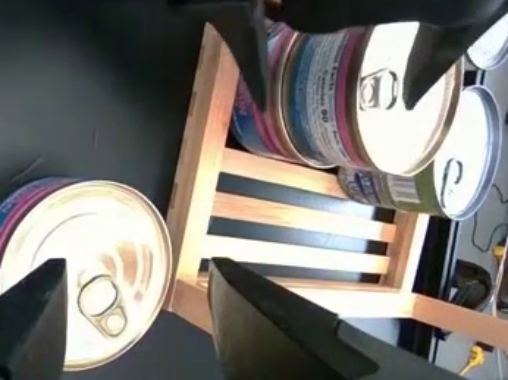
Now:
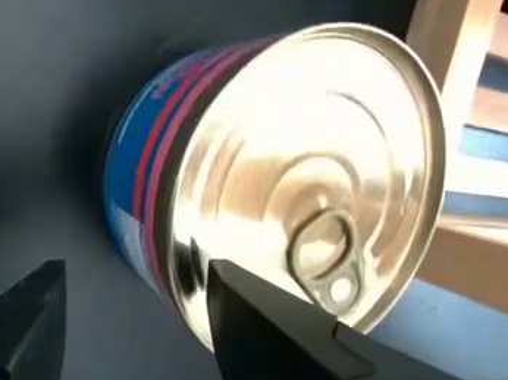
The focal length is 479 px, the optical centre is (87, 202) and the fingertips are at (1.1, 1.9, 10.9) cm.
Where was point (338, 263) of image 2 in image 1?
[111, 306]
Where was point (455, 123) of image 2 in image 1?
[203, 217]
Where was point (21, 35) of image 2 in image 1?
out of view
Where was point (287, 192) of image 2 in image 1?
[76, 265]
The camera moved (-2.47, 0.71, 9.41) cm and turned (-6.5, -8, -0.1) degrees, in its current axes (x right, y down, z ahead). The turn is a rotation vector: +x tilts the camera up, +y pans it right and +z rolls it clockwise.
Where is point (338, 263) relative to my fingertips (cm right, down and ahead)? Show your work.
In image 1: (111, 306)
Lens distortion: small
Corrected for the turn = (111, 306) rotated by (6.5, 8, 0.1) degrees = (178, 252)
Shift in x = 178 − 338 = -160 px
Pixels from centre = 178 − 87 = 91 px
Depth = (focal length × move right − pixels from centre × move ahead) ÷ shift = (479 × (-2.47) − 91 × 9.41) ÷ (-160) = (-1183.13 − 856.31) ÷ (-160) = -2039.44 ÷ (-160) = 12.7 cm
Right of the camera = (x − centre x) × depth ÷ focal length = (338 − 87) × 12.7 ÷ 479 = 6.7 cm
Down from the camera = (y − centre y) × depth ÷ focal length = (263 − 202) × 12.7 ÷ 479 = 1.6 cm
From the fingertips = (right, down, depth) − fingertips = (6.7, 1.6, 12.7) − (1.1, 1.9, 10.9) = (5.6, -0.3, 1.8) cm
Between the fingers? no
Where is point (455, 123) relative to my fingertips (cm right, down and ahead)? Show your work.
In image 1: (203, 217)
Lens distortion: small
Corrected for the turn = (203, 217) rotated by (6.5, 8, 0.1) degrees = (277, 162)
Shift in x = 277 − 455 = -178 px
Pixels from centre = 277 − 87 = 190 px
Depth = (focal length × move right − pixels from centre × move ahead) ÷ shift = (479 × (-2.47) − 190 × 9.41) ÷ (-178) = (-1183.13 − 1787.9) ÷ (-178) = -2971.03 ÷ (-178) = 16.7 cm
Right of the camera ≈ 13.0 cm
Down from the camera ≈ -2.8 cm
From the fingertips = (right, down, depth) − fingertips = (13.0, -2.8, 16.7) − (1.1, 1.9, 10.9) = (11.9, -4.7, 5.8) cm
Between the fingers? no
